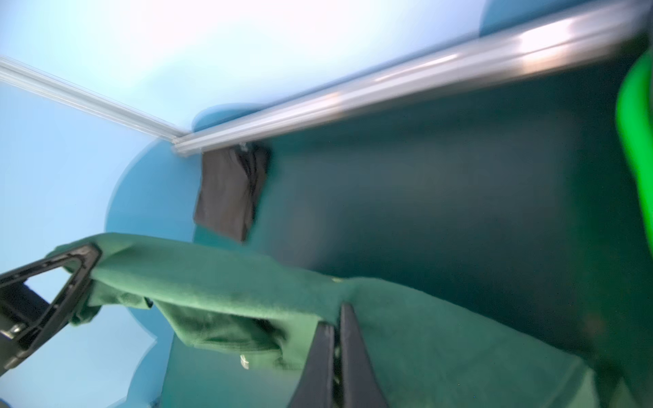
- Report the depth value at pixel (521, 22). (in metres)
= 0.245
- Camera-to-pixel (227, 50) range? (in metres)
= 0.343
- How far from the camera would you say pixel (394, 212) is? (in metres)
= 0.363
